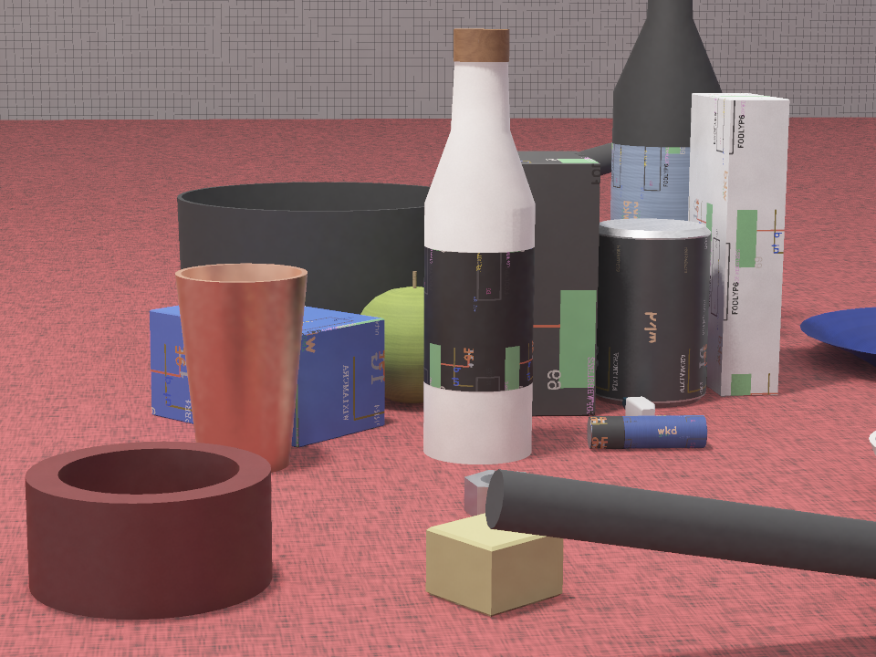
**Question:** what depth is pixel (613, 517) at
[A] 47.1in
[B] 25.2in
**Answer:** B

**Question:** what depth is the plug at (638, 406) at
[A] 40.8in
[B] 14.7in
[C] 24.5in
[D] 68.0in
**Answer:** A

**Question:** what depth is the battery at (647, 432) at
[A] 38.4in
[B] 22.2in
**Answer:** A

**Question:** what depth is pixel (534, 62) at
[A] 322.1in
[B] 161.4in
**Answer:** B

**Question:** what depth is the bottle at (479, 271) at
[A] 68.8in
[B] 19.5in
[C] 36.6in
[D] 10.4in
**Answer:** C

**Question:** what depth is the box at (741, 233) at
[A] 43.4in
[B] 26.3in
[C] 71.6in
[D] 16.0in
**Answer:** A

